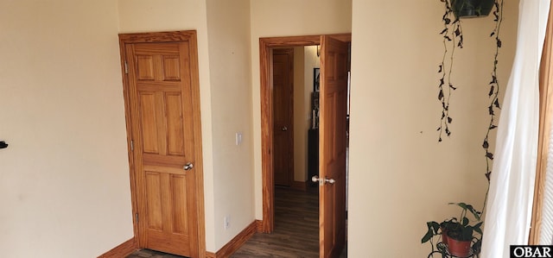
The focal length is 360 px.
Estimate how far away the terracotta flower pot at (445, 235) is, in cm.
213.1
